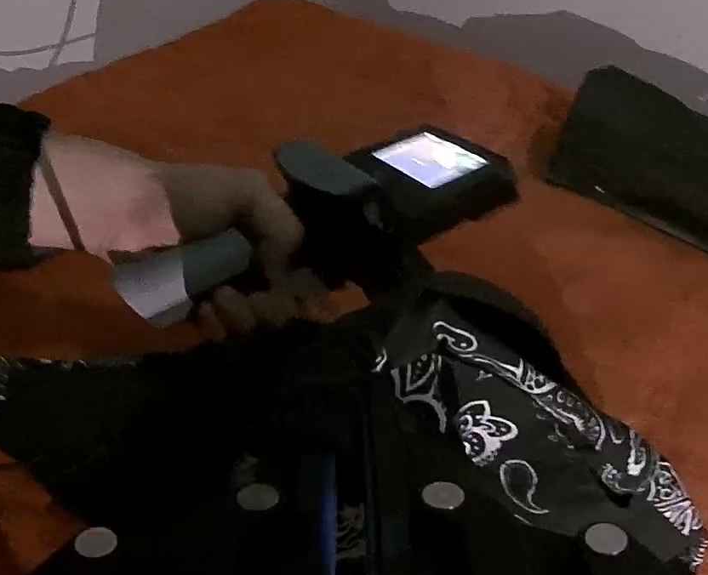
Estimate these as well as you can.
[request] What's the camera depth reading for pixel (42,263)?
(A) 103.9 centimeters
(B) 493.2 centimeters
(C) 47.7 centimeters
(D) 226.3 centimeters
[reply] (C) 47.7 centimeters
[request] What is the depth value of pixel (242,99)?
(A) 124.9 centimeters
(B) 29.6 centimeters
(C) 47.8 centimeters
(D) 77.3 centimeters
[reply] (D) 77.3 centimeters
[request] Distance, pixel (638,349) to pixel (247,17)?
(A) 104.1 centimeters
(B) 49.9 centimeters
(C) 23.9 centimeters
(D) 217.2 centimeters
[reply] (A) 104.1 centimeters
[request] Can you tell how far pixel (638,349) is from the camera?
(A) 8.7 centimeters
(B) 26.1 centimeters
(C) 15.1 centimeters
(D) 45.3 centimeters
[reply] (D) 45.3 centimeters
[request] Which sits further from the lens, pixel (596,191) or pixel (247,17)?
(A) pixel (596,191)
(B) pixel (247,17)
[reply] (B) pixel (247,17)
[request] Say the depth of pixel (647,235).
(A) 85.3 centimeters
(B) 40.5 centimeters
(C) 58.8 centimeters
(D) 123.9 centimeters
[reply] (C) 58.8 centimeters
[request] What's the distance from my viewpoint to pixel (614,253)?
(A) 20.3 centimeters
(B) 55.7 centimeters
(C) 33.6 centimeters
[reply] (B) 55.7 centimeters
